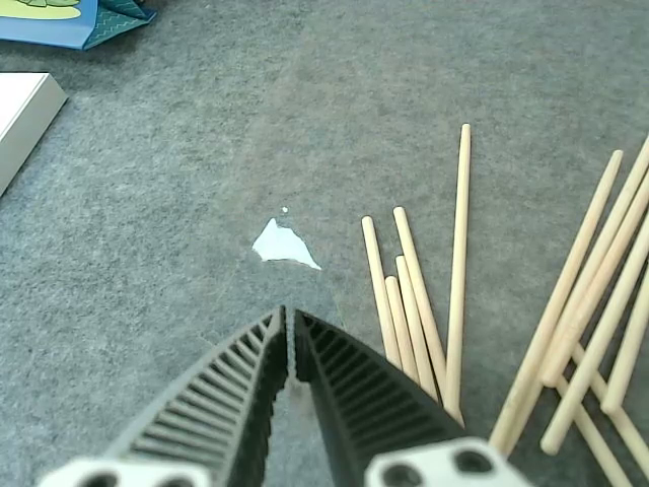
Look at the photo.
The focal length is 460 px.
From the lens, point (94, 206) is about 28 centimeters away.
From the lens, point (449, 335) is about 20 centimeters away.
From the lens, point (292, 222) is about 25 centimeters away.
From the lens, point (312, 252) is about 23 centimeters away.
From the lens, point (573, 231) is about 21 centimeters away.
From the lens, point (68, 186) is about 29 centimeters away.
